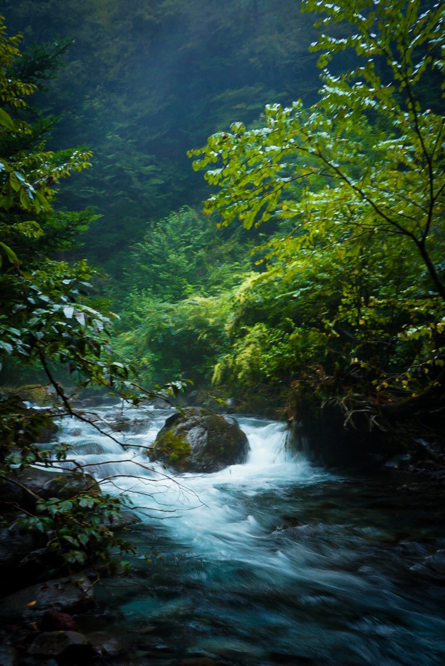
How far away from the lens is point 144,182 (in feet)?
84.0

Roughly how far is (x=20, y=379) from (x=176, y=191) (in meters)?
15.4

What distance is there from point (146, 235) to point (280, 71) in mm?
13416

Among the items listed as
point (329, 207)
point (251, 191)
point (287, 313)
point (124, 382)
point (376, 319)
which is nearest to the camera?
point (124, 382)

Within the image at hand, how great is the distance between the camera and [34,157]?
215 inches

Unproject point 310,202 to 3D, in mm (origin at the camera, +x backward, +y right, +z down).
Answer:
(-3904, 826, -1223)

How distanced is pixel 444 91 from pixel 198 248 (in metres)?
18.7

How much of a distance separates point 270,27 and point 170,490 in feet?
95.7

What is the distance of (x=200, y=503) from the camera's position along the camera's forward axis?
584cm

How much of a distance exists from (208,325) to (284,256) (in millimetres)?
10193

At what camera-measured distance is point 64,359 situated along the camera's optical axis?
7.76 ft

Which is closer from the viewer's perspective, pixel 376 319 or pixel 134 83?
pixel 376 319

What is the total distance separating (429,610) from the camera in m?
3.17

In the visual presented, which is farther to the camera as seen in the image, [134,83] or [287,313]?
[134,83]

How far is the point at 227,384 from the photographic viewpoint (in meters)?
11.6

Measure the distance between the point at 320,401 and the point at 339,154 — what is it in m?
4.83

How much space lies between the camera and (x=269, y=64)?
26.0 meters

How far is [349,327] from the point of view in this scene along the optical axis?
8000mm

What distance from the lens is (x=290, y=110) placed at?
3.15 metres

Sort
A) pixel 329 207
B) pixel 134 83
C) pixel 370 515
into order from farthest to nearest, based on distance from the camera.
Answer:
1. pixel 134 83
2. pixel 370 515
3. pixel 329 207

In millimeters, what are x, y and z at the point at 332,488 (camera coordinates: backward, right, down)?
(-6309, 1664, 2352)

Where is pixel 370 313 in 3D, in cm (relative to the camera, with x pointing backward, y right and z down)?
(-566, 201, -27)

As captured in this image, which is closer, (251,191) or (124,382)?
(124,382)
